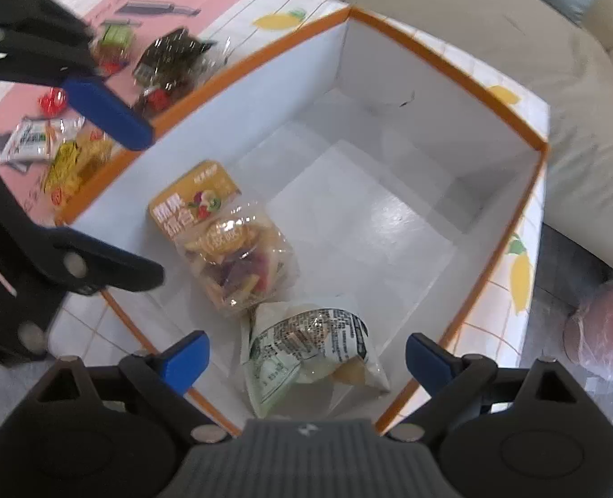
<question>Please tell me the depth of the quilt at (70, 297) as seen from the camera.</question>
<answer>I can't find the quilt in this picture.</answer>
<question>Point to a yellow packet.</question>
<answer>(73, 165)</answer>
